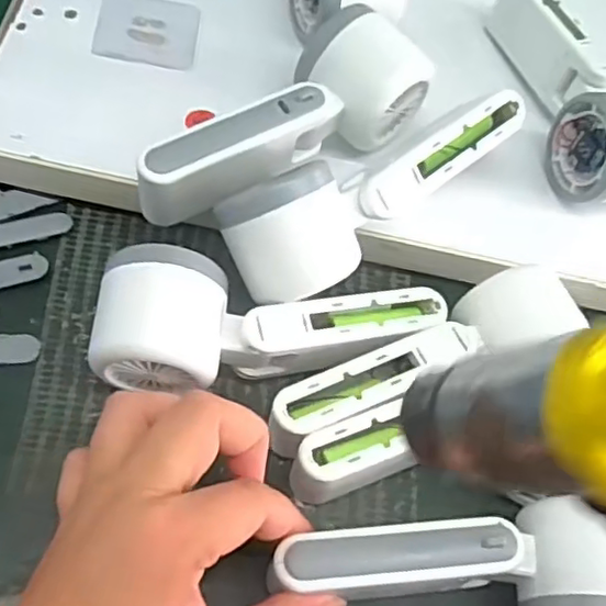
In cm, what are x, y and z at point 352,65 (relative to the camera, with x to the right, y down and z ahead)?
(2.4, -11.8, 35.1)

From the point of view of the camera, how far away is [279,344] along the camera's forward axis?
1.013 feet

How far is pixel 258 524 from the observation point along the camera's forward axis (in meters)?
0.25

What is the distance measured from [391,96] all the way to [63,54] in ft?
0.60

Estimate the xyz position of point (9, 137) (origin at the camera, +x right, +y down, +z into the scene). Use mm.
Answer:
(-151, -83, 349)

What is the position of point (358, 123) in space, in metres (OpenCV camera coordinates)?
(0.028, -0.092, 0.361)

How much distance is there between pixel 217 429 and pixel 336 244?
117 mm

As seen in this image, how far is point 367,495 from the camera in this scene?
1.074ft

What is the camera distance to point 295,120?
339 mm

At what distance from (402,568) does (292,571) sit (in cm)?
4.6

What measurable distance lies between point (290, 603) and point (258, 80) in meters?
0.29

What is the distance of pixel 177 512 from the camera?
230mm

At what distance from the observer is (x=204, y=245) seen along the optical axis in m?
0.33

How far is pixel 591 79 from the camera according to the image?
403 millimetres

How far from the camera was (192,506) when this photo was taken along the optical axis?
0.770 ft

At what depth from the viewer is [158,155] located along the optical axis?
0.32m
